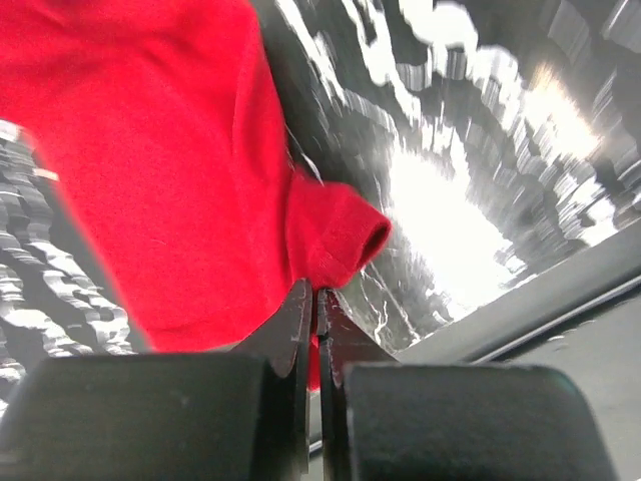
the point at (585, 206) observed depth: 0.260 m
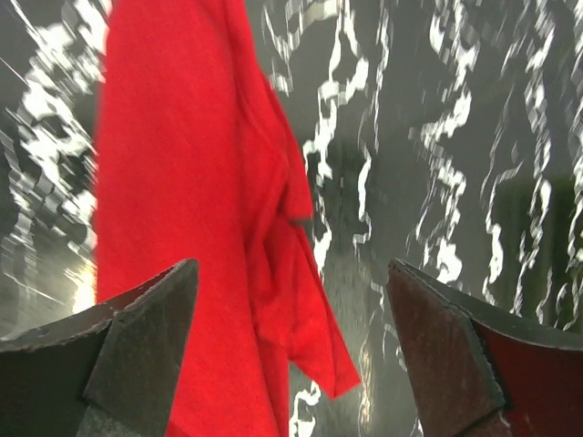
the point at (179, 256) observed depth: 0.268 m
